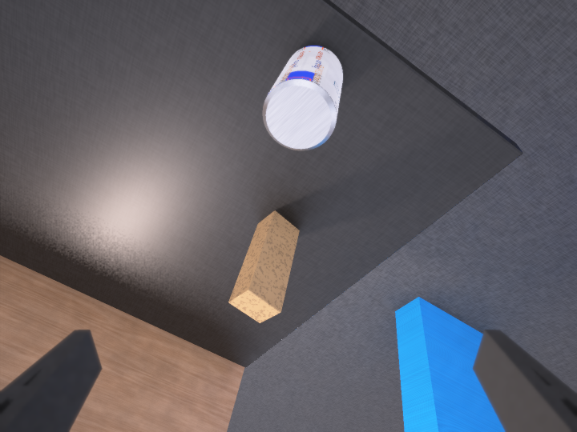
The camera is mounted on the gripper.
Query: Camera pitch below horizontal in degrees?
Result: approximately 50°
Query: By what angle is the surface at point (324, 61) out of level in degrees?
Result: approximately 90°
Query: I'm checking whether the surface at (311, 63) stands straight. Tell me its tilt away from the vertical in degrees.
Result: approximately 0°
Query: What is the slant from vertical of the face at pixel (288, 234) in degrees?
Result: approximately 0°
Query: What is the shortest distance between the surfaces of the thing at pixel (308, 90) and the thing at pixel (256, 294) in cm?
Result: approximately 17.6 centimetres
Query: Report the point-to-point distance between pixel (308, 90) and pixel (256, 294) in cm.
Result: approximately 24.4 centimetres
